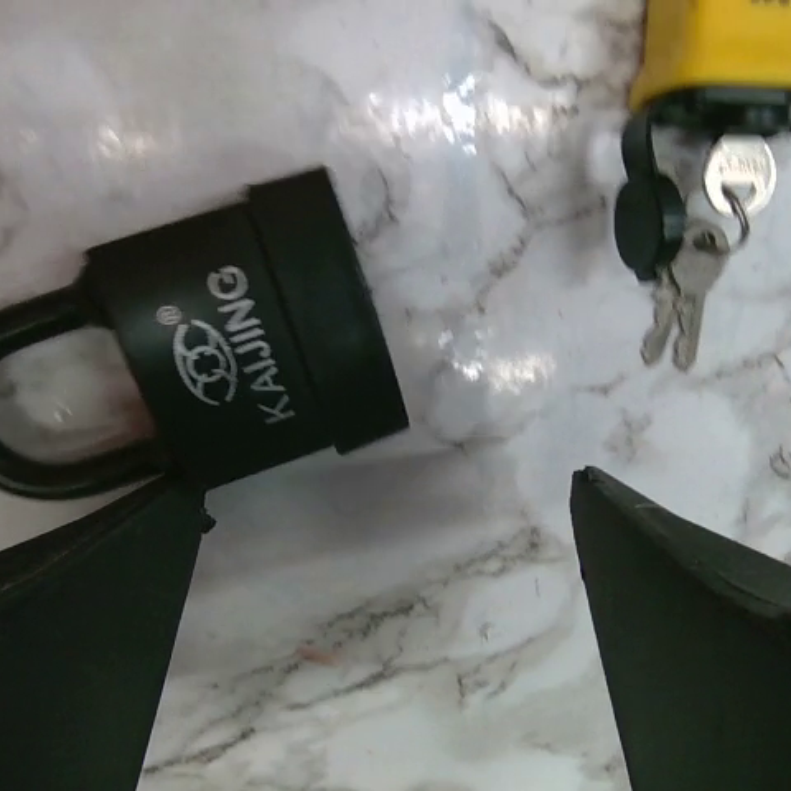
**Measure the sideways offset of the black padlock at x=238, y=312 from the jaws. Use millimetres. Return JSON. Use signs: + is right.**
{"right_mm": -26}

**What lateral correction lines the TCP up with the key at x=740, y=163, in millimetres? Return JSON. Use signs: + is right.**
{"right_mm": 84}

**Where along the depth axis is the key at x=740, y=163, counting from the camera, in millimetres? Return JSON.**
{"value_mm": 151}

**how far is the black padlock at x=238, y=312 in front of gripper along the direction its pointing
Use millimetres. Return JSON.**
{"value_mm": 8}

